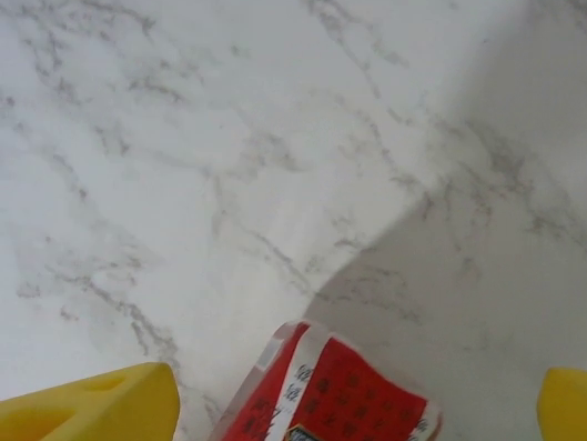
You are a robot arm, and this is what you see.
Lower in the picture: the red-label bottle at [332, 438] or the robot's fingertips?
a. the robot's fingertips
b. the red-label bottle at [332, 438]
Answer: b
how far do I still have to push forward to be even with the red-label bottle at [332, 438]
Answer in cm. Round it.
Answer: 1 centimetre
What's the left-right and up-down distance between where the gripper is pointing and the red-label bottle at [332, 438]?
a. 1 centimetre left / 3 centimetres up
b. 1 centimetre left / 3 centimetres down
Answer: b
